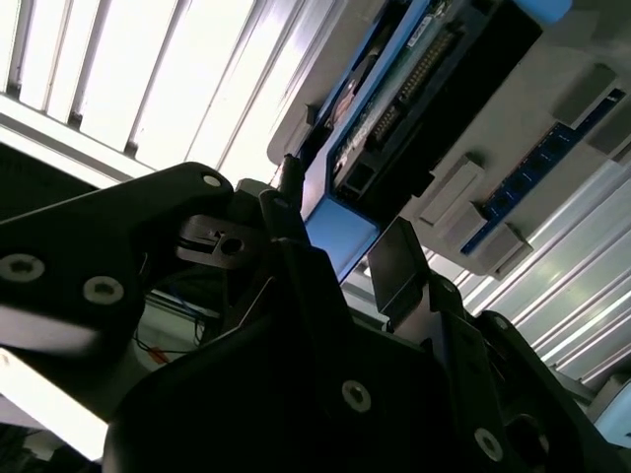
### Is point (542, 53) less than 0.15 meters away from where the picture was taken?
nope

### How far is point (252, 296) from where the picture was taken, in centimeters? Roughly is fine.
10 centimeters

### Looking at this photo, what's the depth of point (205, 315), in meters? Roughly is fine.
1.18 meters

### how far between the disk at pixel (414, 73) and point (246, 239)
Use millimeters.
65 millimeters

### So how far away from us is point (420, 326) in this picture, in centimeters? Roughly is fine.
10 centimeters

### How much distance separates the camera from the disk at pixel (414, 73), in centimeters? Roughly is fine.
11 centimeters

